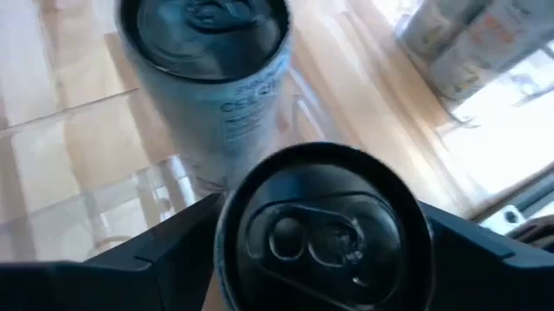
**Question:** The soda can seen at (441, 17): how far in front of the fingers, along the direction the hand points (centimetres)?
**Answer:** 20.6 cm

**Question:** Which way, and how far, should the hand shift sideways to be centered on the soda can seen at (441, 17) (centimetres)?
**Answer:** 14.4 cm to the right

